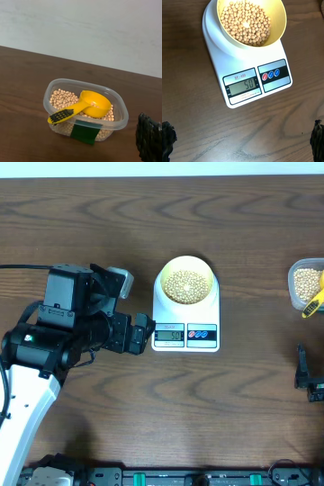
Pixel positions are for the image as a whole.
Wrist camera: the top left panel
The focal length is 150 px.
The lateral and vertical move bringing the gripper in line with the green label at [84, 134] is 0.04 m to the right and 0.13 m down.
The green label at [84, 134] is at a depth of 0.27 m.
